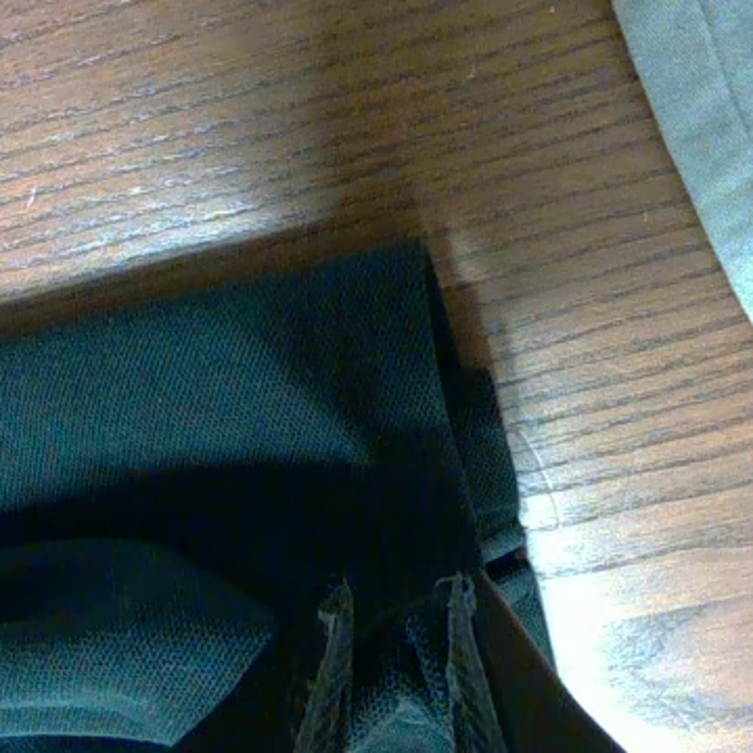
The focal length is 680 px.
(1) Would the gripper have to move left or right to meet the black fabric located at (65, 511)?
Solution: Left, that's it.
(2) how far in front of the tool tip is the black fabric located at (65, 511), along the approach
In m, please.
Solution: 0.041 metres along the approach axis.
